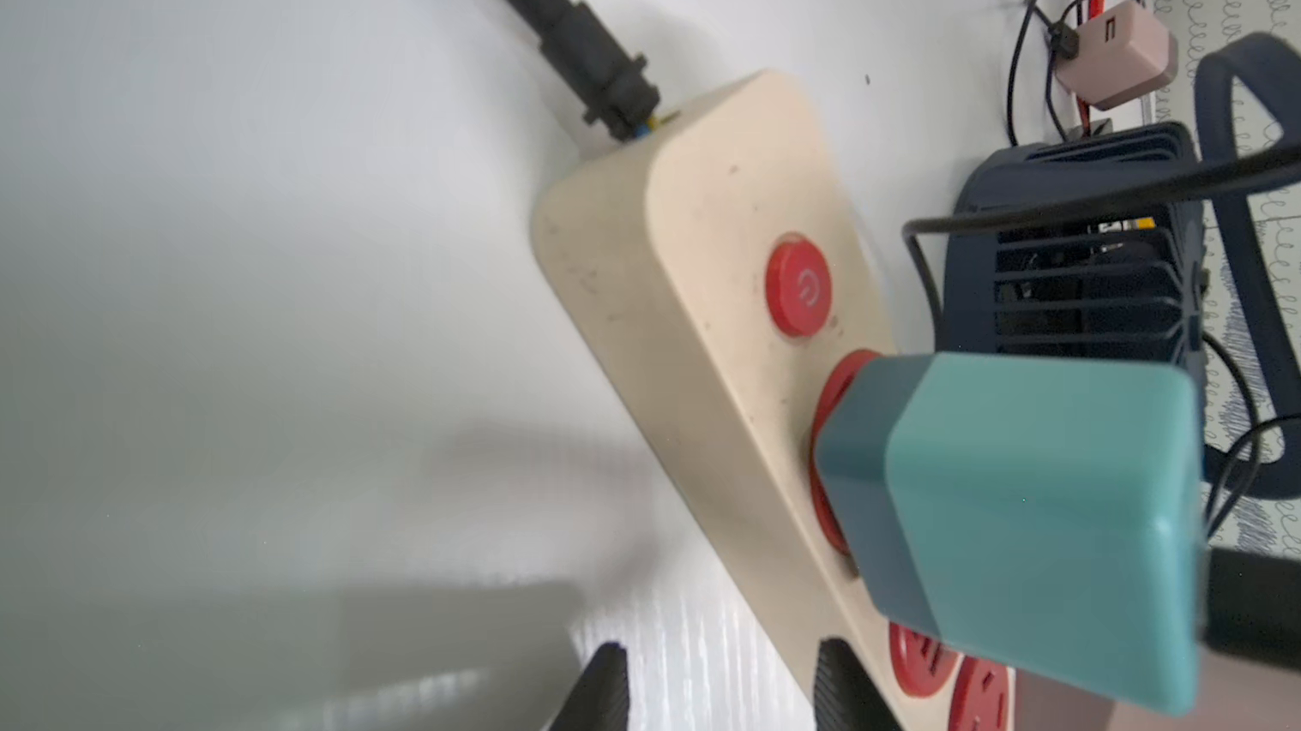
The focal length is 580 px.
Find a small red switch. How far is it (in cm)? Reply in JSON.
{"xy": [799, 278], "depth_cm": 9.3}
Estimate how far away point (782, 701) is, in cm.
13.4
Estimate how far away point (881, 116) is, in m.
0.175
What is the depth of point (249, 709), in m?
0.066
